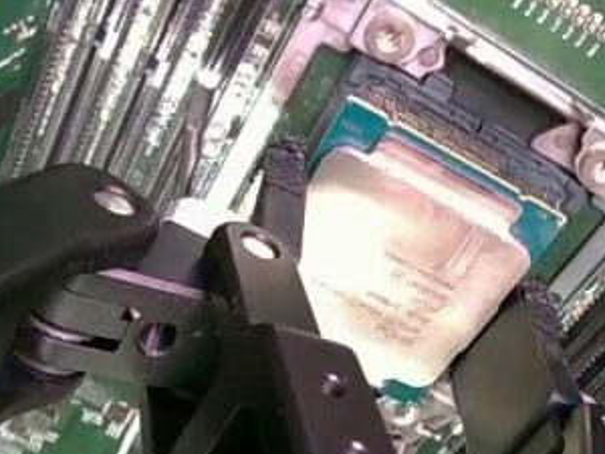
distance camera point column 188, row 15
Report lengths in inches. Answer in JSON.

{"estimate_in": 5.8}

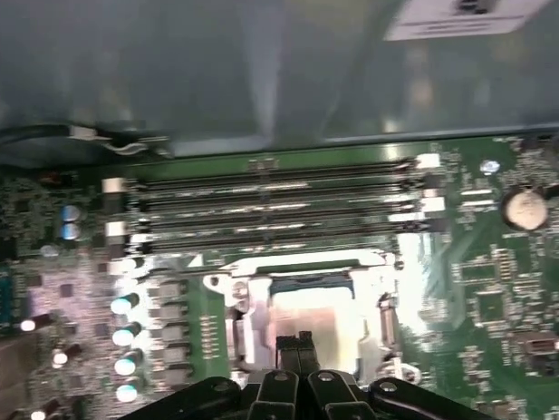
distance camera point column 173, row 6
Report lengths in inches. Answer in JSON.

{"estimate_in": 2.7}

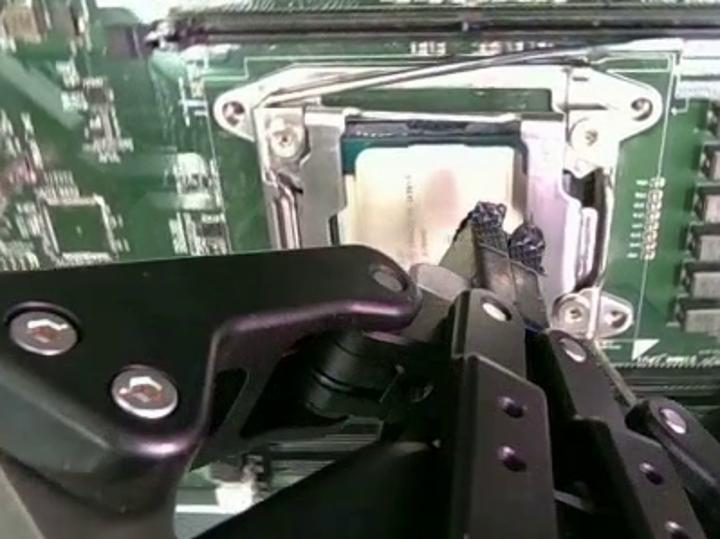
distance camera point column 710, row 36
Report lengths in inches. Answer in JSON.

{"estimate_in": 5.9}

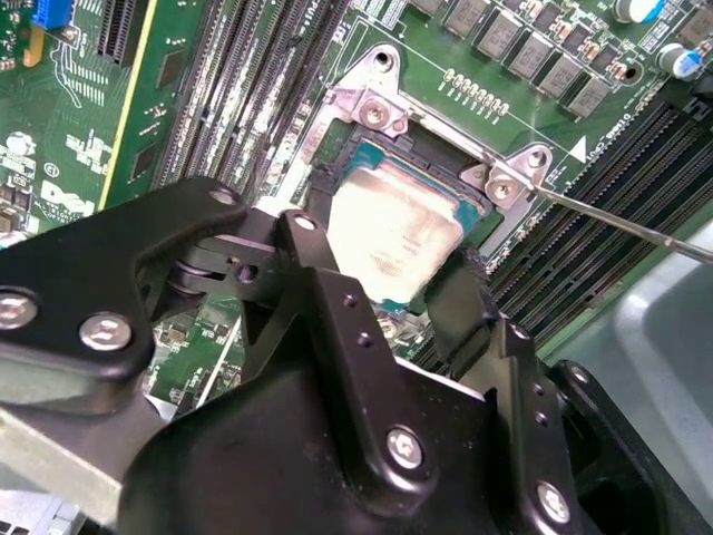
distance camera point column 398, row 207
Report lengths in inches. Answer in JSON.

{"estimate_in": 5.5}

